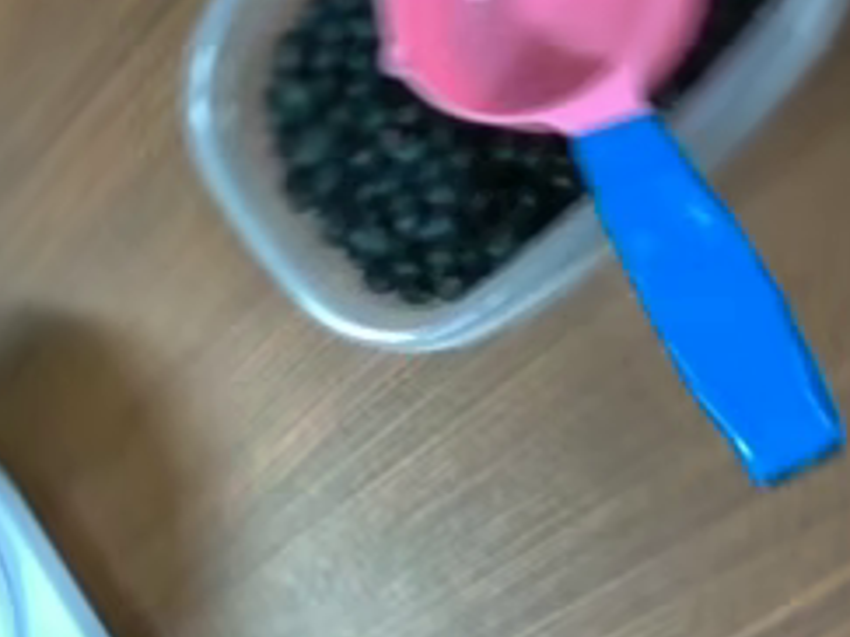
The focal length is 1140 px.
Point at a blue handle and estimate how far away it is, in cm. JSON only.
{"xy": [718, 316], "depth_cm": 23.1}
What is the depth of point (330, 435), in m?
0.375
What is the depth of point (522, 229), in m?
0.287
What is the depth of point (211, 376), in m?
0.396
